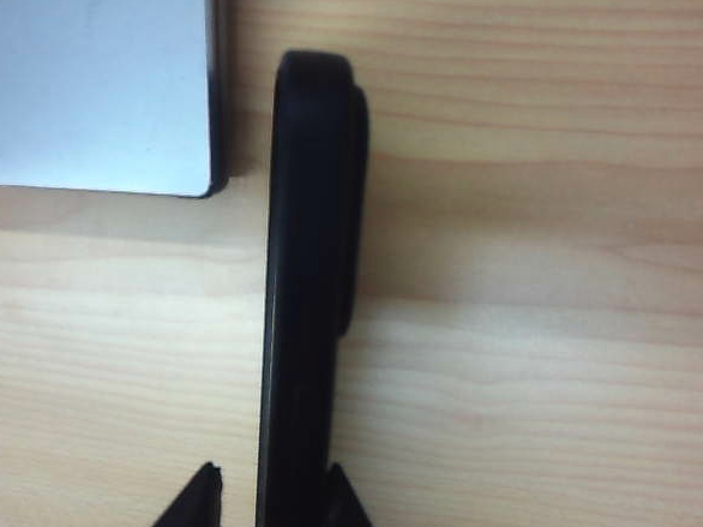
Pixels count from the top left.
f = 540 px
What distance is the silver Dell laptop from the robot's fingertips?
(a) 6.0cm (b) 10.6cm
(b) 10.6cm
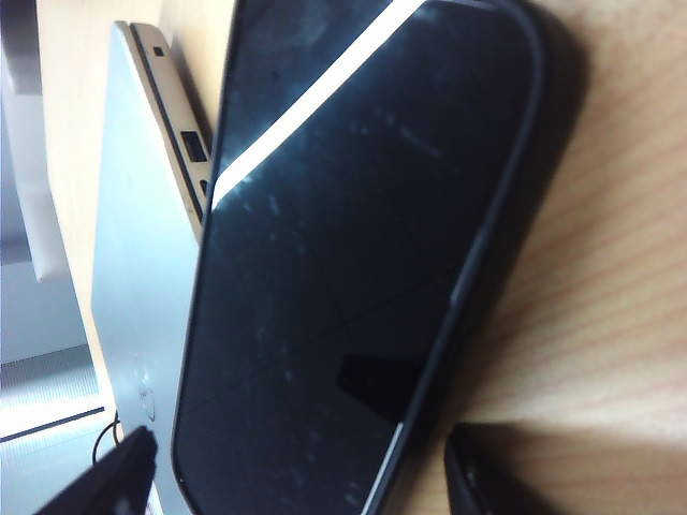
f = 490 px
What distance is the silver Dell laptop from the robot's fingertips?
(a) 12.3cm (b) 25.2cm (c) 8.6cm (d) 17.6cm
(a) 12.3cm
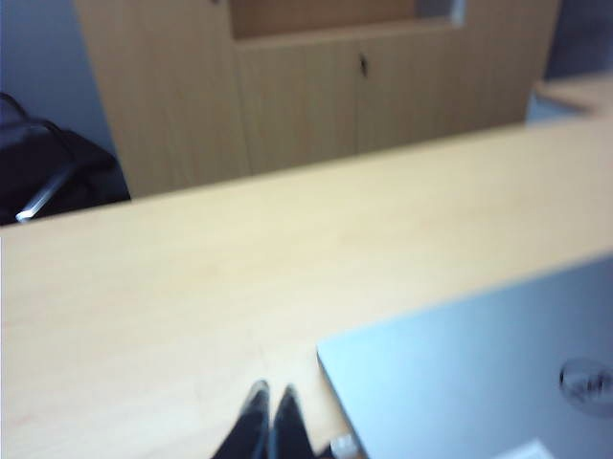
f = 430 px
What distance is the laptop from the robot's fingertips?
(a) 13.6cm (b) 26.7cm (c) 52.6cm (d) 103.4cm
(b) 26.7cm
